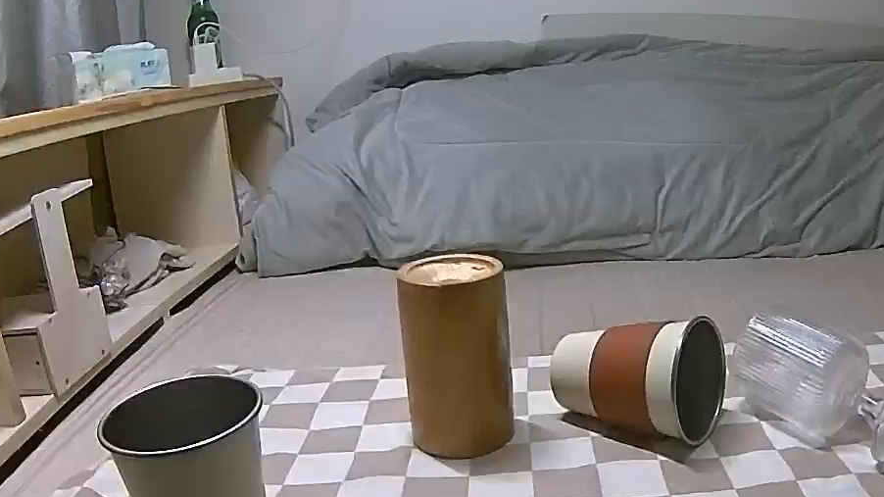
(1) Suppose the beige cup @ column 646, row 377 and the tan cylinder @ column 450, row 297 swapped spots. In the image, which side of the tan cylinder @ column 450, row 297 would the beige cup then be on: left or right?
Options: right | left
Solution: left
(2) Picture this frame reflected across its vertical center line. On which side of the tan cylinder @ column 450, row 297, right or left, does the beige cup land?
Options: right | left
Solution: left
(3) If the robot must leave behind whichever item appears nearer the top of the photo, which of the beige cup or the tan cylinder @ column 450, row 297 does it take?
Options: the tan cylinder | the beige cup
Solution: the beige cup
